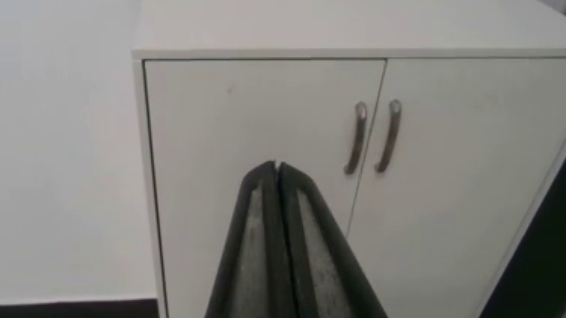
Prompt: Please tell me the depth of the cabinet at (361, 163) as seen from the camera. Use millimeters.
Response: 622

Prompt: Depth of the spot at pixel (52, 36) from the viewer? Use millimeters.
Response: 756

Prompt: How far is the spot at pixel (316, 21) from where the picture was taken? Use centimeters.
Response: 58.2

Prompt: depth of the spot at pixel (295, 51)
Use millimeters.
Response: 516

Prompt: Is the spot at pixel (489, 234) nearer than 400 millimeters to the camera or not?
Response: No.

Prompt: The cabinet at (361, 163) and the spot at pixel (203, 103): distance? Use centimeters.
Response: 21.4

